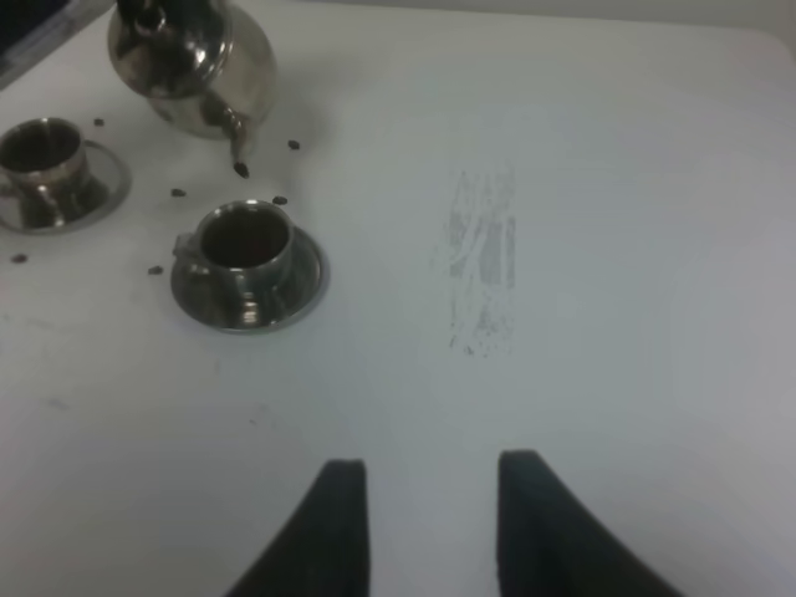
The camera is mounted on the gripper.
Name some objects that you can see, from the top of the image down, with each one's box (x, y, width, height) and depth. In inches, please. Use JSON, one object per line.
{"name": "metal cup", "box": [0, 118, 98, 111], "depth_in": 20.3}
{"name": "metal saucer", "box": [0, 141, 132, 94], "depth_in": 21.1}
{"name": "metal cup", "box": [174, 199, 121, 107], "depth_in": 18.4}
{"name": "metal saucer", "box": [170, 228, 157, 105], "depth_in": 18.3}

